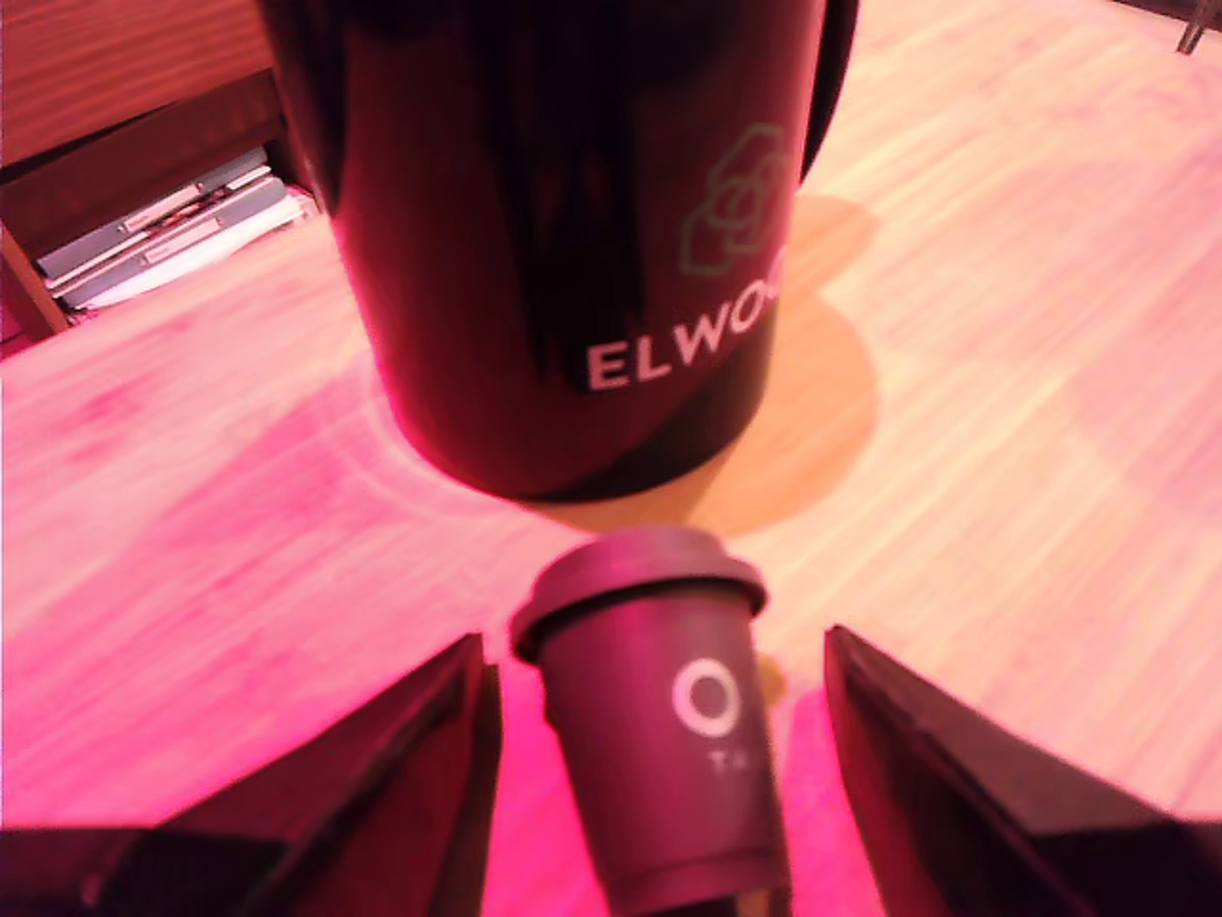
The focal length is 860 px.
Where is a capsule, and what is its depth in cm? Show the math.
Location: (659, 736)
Edges: (557, 737), (767, 717)
Size in the image = √((767 - 557)² + (737 - 717)²) = 211 px
Physical size ≈ 2.6 cm
Distance from the camera = focal length · physical size / size in the image = 860 · 2.6 / 211 = 10.6 cm
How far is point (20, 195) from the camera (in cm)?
98.1
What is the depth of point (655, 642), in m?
0.101
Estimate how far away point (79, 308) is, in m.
1.085
